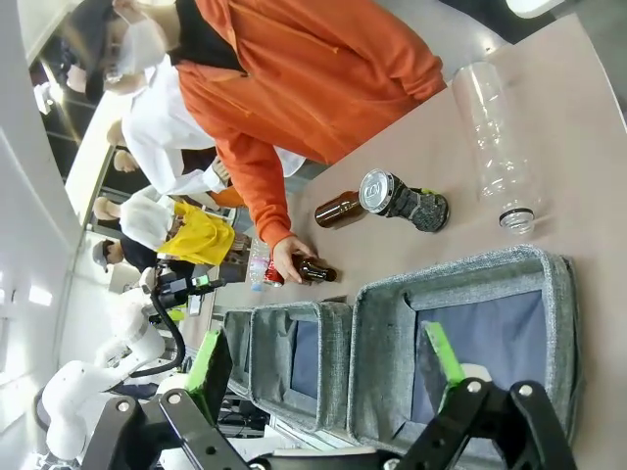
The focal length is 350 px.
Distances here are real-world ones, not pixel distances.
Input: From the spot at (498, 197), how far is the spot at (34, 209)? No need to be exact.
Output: ~4.05 meters.
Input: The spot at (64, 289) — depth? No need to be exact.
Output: ~4.39 meters.
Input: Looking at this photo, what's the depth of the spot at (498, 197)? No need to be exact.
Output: ~0.35 meters.
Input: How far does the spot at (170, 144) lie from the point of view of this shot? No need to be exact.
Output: ~1.16 meters.
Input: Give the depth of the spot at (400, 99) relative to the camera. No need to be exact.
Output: ~0.66 meters.
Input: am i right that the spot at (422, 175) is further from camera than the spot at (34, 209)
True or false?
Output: False.
